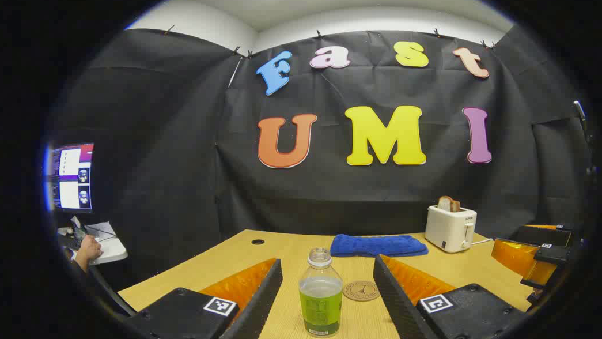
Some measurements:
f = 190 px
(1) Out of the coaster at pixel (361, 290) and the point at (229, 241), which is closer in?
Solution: The coaster at pixel (361, 290), by the look of it.
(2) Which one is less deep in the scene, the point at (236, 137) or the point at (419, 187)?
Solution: That would be the point at (419, 187).
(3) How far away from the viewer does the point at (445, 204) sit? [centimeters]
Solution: Depth: 48.1 cm.
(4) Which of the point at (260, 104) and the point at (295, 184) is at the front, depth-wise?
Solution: The point at (295, 184) is the nearer one.
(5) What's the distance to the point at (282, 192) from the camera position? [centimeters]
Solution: About 76.3 cm.
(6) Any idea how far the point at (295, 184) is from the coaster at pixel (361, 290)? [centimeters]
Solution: Straight line: 52.9 cm.
